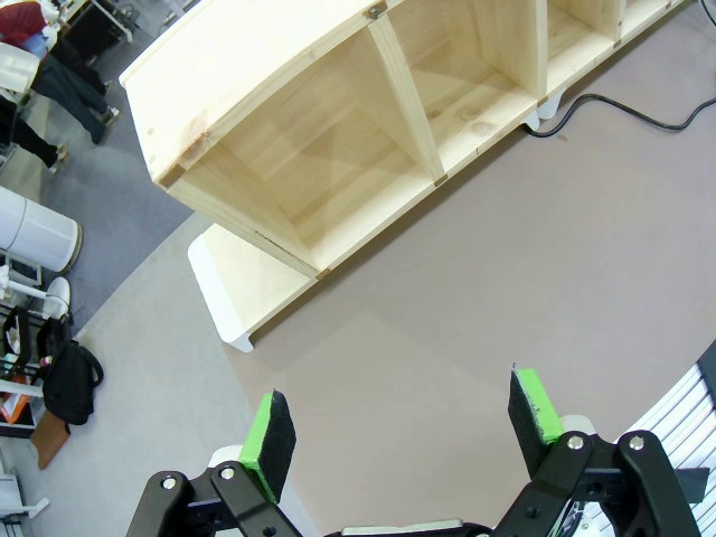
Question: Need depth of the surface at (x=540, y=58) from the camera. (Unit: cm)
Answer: 40.1

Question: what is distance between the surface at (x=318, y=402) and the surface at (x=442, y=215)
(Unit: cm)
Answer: 31.0

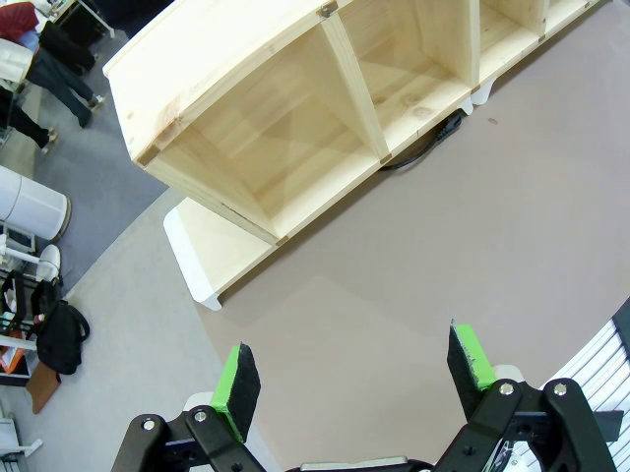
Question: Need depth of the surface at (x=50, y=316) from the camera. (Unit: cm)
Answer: 177.3

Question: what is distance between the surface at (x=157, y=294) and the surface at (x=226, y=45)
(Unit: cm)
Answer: 163.0

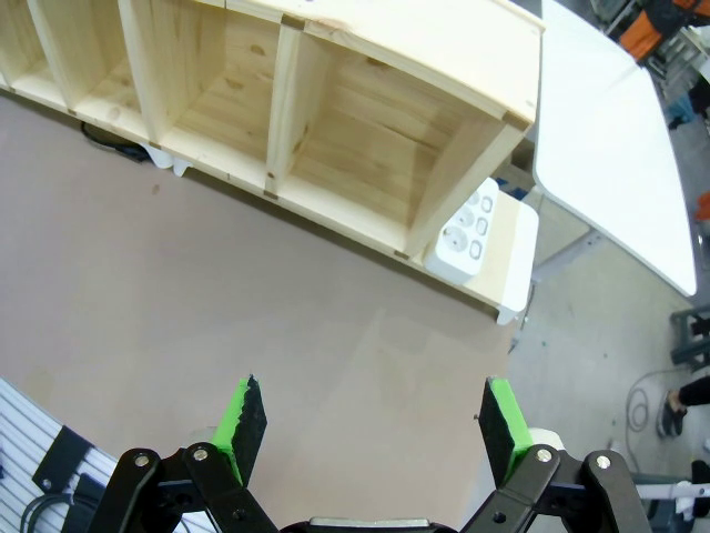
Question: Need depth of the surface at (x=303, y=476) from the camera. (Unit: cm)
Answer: 45.6

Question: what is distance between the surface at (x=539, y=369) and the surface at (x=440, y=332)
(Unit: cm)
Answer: 131.2

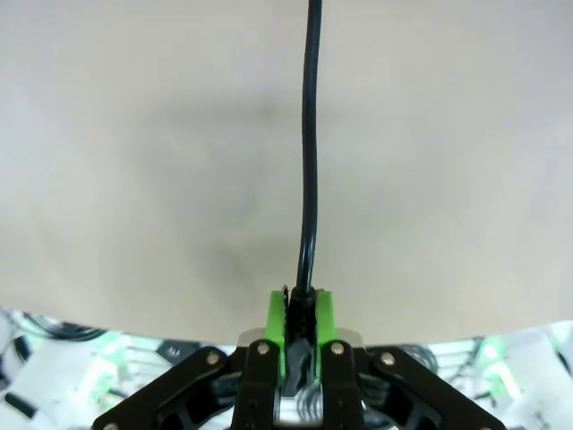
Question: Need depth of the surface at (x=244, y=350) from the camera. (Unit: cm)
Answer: 10.3

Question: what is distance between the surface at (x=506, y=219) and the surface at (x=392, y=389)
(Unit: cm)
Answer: 21.4

